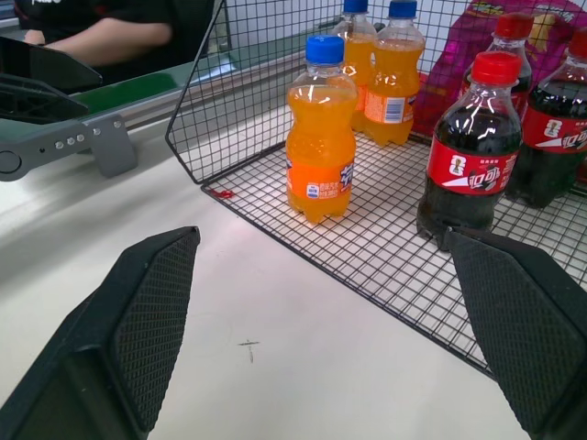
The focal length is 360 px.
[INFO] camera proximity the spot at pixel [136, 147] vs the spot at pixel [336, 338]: the spot at pixel [336, 338]
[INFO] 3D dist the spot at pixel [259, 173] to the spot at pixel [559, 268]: 37.3 centimetres
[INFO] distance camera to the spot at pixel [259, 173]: 42.8 centimetres
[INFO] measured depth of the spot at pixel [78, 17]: 81.1 centimetres
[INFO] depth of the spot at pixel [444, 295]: 27.8 centimetres
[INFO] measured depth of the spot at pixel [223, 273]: 30.1 centimetres
